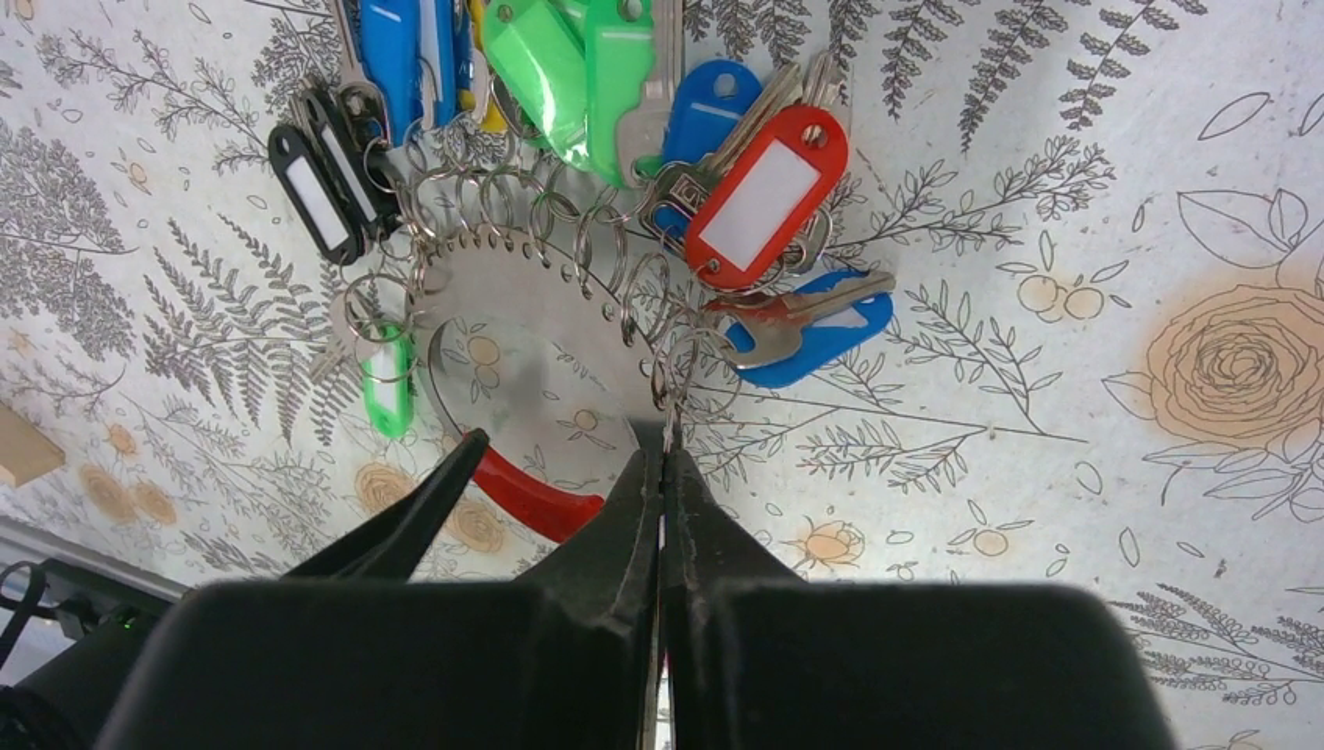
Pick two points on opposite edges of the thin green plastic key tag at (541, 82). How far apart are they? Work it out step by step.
Physical size ≈ 2.1 cm
Endpoints: (517, 100), (582, 54)
Apparent size = √((582 − 517)² + (100 − 54)²) = 80 px
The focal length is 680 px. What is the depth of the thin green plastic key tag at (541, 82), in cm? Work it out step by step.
Depth = focal length × physical size / apparent size = 680 × 2.1 / 80 = 17.9 cm
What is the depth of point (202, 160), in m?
0.241
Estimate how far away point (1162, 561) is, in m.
0.183
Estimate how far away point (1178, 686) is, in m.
0.198
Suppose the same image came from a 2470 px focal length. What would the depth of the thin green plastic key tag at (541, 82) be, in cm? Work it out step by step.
Depth = focal length × physical size / apparent size = 2470 × 2.1 / 80 = 64.8 cm
